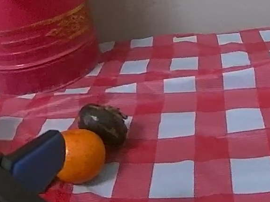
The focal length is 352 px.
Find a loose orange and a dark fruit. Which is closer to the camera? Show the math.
Loose orange: at (83, 154), depth ~ 22.4 cm
Dark fruit: at (102, 120), depth ~ 25.3 cm
Depths: 22.4 < 25.3
Closer: loose orange
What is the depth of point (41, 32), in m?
0.35
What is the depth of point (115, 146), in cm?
27.3
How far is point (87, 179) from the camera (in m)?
0.23
